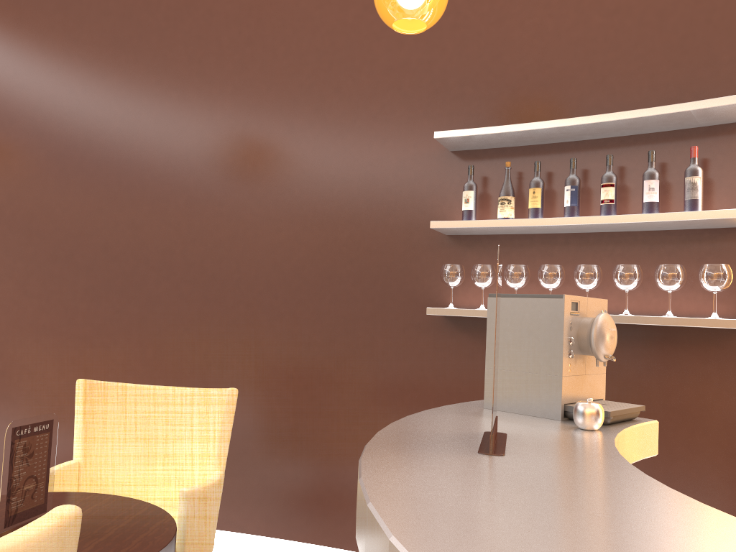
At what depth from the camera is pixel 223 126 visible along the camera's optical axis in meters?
3.79

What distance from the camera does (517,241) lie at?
10.4ft

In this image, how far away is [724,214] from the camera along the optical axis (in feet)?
8.06

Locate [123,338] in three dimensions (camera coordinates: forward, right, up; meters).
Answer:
(3.81, -1.46, -0.38)

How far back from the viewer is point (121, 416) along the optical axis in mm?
2883

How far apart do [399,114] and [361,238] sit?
0.71m

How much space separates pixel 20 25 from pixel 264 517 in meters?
3.37

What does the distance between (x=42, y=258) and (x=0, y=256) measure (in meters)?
0.27

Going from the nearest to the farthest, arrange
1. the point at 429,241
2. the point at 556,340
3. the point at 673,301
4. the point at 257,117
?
the point at 556,340 < the point at 673,301 < the point at 429,241 < the point at 257,117

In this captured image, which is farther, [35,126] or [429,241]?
[35,126]

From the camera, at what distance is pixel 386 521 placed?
80cm

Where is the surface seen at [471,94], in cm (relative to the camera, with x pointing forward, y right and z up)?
(334, 54, 95)

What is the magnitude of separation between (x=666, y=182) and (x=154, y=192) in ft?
9.20

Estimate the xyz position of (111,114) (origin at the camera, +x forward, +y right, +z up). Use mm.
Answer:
(3919, -1580, 992)

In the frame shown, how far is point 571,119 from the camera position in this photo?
9.29 feet

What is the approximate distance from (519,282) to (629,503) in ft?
6.85

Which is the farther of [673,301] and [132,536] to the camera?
[673,301]

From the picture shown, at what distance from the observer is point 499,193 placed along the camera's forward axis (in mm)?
3087

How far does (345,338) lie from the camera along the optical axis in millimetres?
3501

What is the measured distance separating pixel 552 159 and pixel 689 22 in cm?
82

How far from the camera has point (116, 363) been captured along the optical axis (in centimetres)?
381

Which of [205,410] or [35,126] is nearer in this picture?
[205,410]

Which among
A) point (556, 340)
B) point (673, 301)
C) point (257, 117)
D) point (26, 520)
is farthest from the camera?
point (257, 117)
